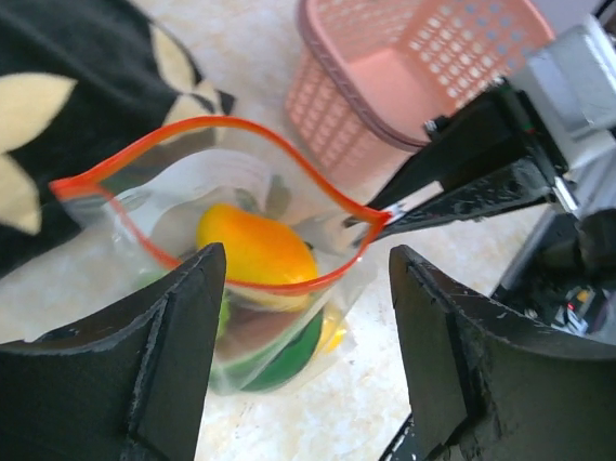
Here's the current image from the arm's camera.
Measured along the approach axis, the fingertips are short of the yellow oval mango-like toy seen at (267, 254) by 98 mm.
